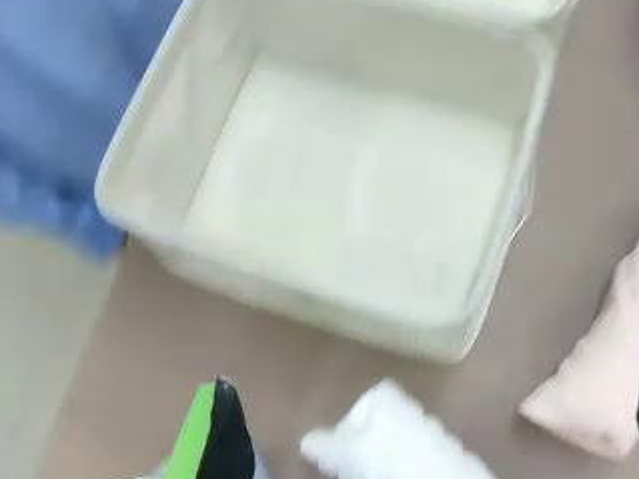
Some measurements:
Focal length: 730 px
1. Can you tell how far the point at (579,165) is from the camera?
59.2cm.
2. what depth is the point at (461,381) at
It's about 55.9cm away.
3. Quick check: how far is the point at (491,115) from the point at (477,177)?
roughly 5.7cm
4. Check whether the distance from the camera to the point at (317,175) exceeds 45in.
no
